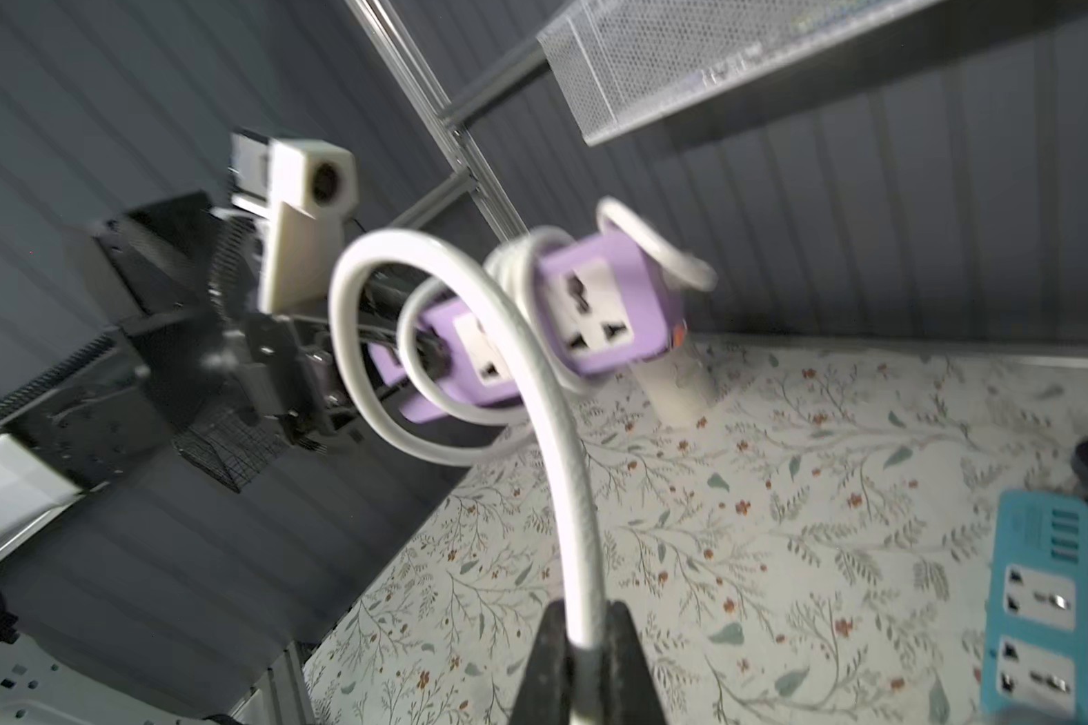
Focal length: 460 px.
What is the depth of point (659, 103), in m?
0.42
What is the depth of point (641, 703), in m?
0.07
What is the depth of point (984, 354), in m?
0.48
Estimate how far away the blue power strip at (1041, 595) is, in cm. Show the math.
Real size ≈ 13.9 cm
Edges: (1037, 708), (1046, 493)
Size in the image = sqrt((1046 - 1037)^2 + (708 - 493)^2) = 215 px
Depth = focal length * real size / size in the image = 460 * 13.9 / 215 = 29.7 cm
